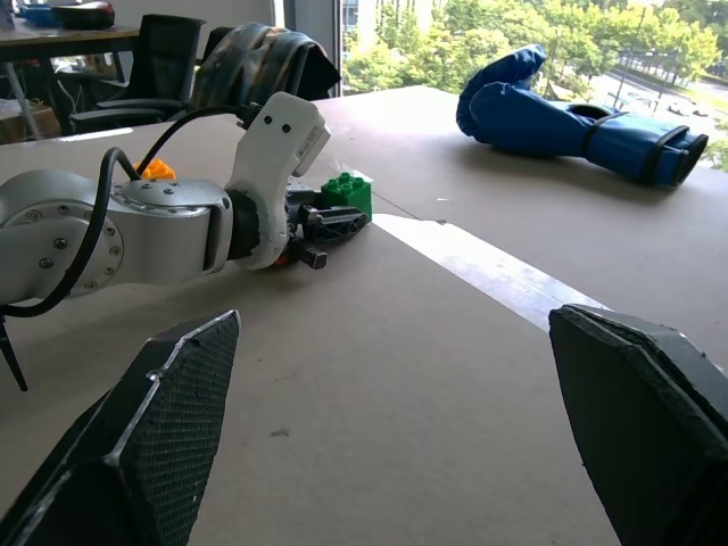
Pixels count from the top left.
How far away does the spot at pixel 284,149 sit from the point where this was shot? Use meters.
Somewhere near 0.30 m.
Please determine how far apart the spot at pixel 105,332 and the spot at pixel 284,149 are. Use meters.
About 0.16 m.
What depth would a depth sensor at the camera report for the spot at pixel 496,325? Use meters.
0.29 m.
